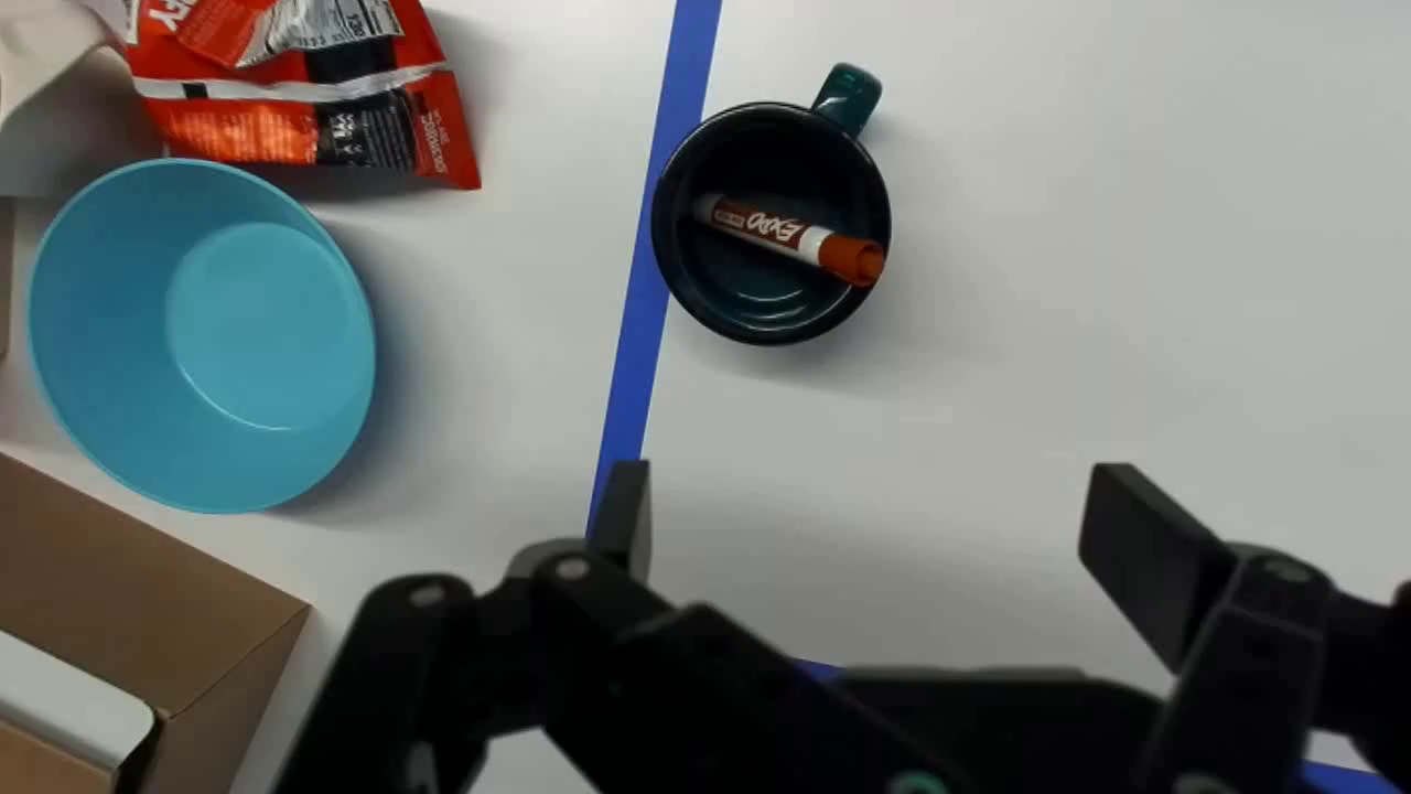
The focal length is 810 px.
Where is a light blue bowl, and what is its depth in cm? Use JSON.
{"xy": [209, 331], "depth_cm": 45.6}
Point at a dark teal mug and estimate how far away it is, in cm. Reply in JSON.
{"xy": [707, 292], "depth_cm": 36.7}
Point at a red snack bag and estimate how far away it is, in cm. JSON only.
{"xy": [297, 99], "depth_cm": 39.1}
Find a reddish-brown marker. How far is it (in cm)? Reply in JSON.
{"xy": [771, 231], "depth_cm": 36.7}
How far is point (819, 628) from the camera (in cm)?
48.4
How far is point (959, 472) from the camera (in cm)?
45.9
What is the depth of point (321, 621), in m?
0.497
